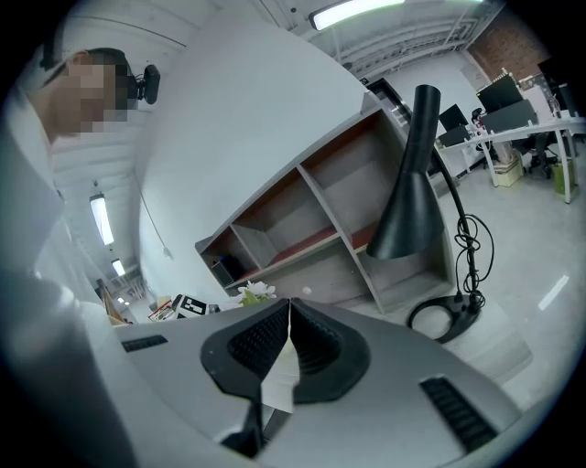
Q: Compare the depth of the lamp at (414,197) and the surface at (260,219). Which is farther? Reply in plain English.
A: The surface at (260,219) is deeper.
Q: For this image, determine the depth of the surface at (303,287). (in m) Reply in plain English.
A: 0.63 m.
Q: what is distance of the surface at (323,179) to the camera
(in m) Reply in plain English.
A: Around 0.45 m.
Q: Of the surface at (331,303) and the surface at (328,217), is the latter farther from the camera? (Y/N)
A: N
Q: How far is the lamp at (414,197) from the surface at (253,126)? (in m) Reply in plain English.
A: Somewhere around 0.60 m.
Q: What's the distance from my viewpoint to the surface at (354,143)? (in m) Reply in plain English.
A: Estimated at 0.38 m.
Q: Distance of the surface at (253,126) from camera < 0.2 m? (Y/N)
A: N
